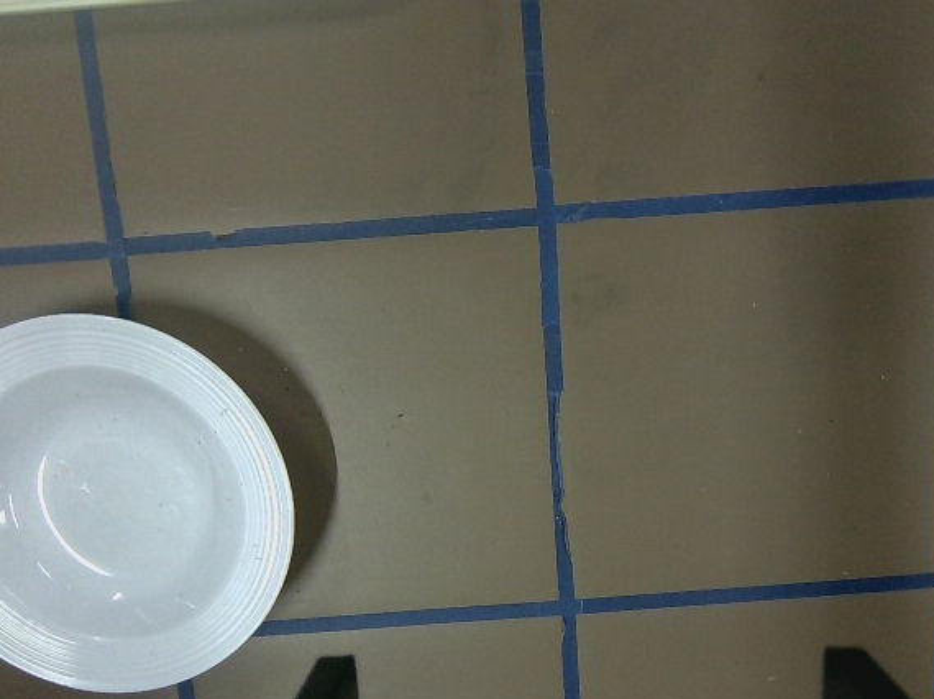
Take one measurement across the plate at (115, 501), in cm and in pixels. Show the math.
Actual size ~ 21.4 cm
Edges: (146, 327), (146, 689)
Size in pixels = 689 - 327 = 362 px
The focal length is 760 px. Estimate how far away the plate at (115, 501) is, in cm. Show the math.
Depth = focal length * actual size / size in pixels = 760 * 21.4 / 362 = 44.9 cm
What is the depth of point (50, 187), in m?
0.43
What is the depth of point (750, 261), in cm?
44.2
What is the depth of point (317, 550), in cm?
46.8
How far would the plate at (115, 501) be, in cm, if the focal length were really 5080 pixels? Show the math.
Depth = focal length * actual size / size in pixels = 5080 * 21.4 / 362 = 300.3 cm
